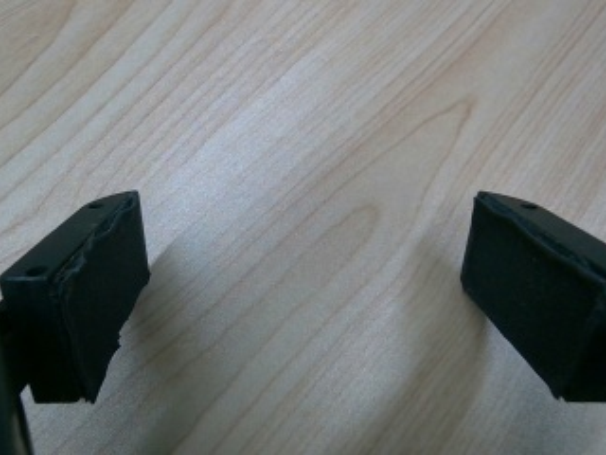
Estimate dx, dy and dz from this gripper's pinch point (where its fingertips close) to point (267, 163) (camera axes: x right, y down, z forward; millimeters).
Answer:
(-13, -20, 3)

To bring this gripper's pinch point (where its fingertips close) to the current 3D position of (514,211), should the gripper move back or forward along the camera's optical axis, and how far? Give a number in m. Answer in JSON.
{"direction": "back", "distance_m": 0.032}

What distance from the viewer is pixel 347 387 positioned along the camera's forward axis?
9.2 centimetres

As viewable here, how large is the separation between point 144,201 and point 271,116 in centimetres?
4.4

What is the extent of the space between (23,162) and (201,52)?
0.207 ft

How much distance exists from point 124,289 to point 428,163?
0.282 ft

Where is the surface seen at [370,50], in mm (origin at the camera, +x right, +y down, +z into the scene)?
(22, -57, 134)

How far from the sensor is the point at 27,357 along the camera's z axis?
61 millimetres

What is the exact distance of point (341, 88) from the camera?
12.7cm

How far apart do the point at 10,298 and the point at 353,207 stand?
7.9 centimetres

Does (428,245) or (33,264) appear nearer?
(33,264)

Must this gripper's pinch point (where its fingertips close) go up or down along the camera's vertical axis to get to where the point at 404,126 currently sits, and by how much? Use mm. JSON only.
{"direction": "up", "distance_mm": 32}

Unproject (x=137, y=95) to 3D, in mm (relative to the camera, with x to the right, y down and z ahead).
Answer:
(-51, -40, 122)

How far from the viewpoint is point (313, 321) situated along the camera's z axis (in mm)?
98

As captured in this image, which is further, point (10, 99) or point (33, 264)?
point (10, 99)

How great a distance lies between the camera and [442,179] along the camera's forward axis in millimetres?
116

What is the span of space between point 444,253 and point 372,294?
2.2 cm

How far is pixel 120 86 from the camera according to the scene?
123 millimetres

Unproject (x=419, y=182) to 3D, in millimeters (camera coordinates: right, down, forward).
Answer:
(32, -12, 115)

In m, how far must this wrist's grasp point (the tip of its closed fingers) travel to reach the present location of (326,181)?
0.015

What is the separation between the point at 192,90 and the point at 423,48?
0.076 metres

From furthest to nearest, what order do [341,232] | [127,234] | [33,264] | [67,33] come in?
1. [67,33]
2. [341,232]
3. [127,234]
4. [33,264]

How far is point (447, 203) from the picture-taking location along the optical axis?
11.3cm

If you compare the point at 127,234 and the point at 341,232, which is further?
the point at 341,232

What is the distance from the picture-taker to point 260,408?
0.090 m

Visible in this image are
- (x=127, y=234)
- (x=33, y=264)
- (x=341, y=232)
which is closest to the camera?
(x=33, y=264)

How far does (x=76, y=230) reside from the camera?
0.236ft
